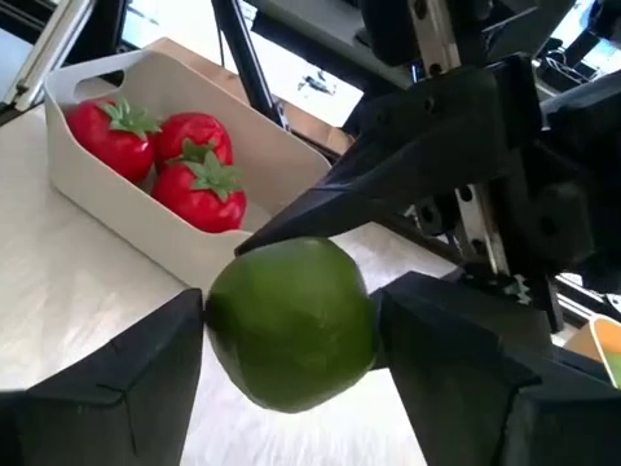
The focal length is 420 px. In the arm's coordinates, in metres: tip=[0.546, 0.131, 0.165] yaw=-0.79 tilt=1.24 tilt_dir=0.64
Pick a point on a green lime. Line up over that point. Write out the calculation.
Green lime: pixel (291, 310)
Going straight down, the gripper lands at: (299, 305)
Offset right in the picture ≈ -0.008 m
Offset up in the picture ≈ -0.011 m
Picture right, in the arm's axes = (cos(yaw), sin(yaw)) = (cos(-0.79), sin(-0.79)) = (0.704, -0.710)
Picture up, in the arm's axes = (-sin(yaw), cos(yaw)) = (0.710, 0.704)
Move = offset right × picture right + offset up × picture up = -0.008 × (0.704, -0.710) + (-0.011) × (0.710, 0.704) = (-0.013, -0.002) m
Goal = tip + move = (0.546, 0.131) + (-0.013, -0.002) = (0.533, 0.129) m
Distance to move = √((-0.013)² + (-0.002)²) = 0.013 m
Lined up to begin with (within 0.02 m)? 0.013 < 0.02, so yes
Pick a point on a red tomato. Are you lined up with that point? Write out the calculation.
Red tomato: pixel (110, 124)
Going straight down, the gripper lands at: (299, 305)
Offset right in the picture ≈ -0.088 m
Offset up in the picture ≈ 0.208 m
Picture right, in the arm's axes = (cos(yaw), sin(yaw)) = (cos(-0.79), sin(-0.79)) = (0.704, -0.710)
Picture up, in the arm's axes = (-sin(yaw), cos(yaw)) = (0.710, 0.704)
Move = offset right × picture right + offset up × picture up = -0.088 × (0.704, -0.710) + 0.208 × (0.710, 0.704) = (0.086, 0.209) m
Goal = tip + move = (0.546, 0.131) + (0.086, 0.209) = (0.632, 0.340) m
Distance to move = √(0.086² + 0.209²) = 0.226 m
Lined up (within 0.02 m)? 0.226 ≥ 0.02, so no
